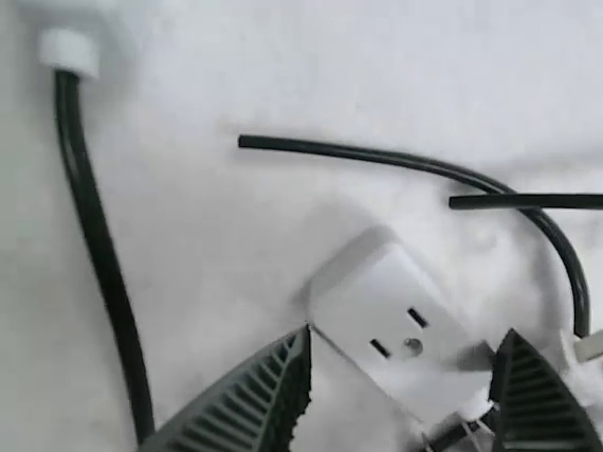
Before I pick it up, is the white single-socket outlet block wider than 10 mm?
yes
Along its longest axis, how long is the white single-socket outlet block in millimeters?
55 mm
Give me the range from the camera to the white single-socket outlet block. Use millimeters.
122 mm
